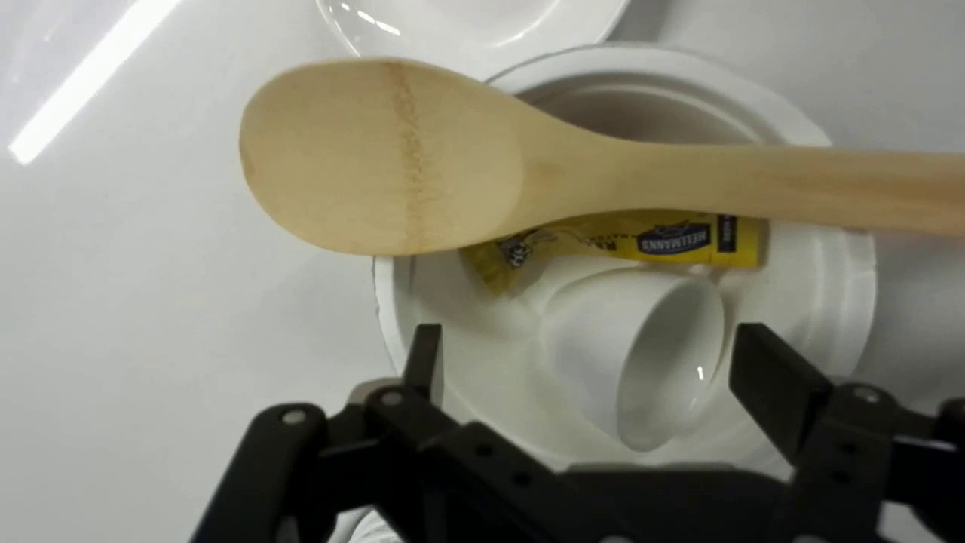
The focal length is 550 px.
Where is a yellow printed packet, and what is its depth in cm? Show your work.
Position in the image: (654, 236)
Edge pixels: (469, 262), (763, 231)
Apparent size = sqrt((763 - 469)**2 + (262 - 231)**2) = 296 px
Physical size ~ 10.2 cm
Distance from the camera = focal length * physical size / apparent size = 550 * 10.2 / 296 = 19.0 cm
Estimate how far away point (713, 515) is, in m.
0.09
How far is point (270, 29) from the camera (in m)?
0.22
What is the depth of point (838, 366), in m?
0.16
